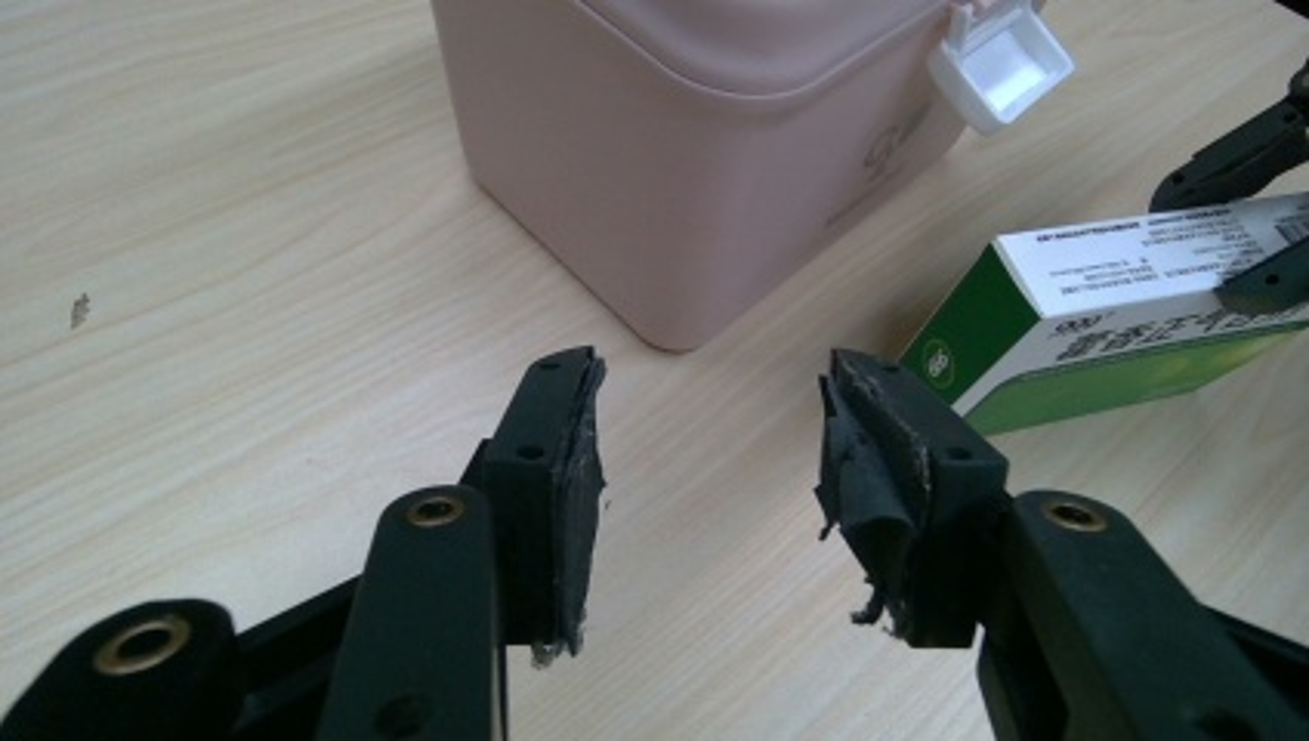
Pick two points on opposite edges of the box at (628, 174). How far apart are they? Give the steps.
True size ≈ 19.2 cm
Edge pixels: (473, 174), (912, 174)
Size in the image = 912 − 473 = 439 px
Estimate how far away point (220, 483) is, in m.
0.226
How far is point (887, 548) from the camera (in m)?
0.080
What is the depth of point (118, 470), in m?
0.226
